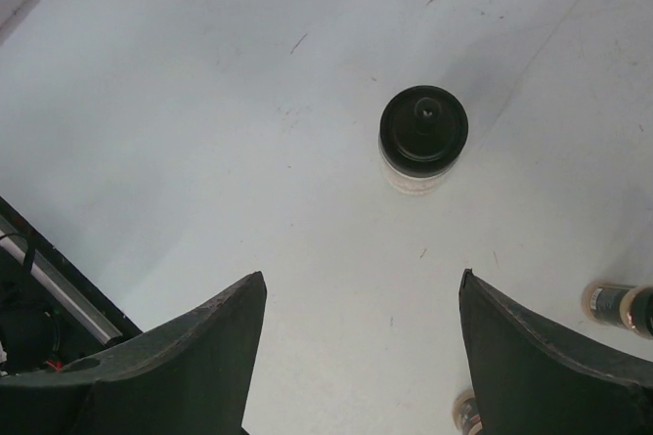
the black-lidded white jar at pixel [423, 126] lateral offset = right: 4 centimeters
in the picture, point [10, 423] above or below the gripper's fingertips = below
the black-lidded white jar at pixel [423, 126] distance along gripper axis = 15 centimeters
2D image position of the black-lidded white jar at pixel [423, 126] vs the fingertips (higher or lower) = higher
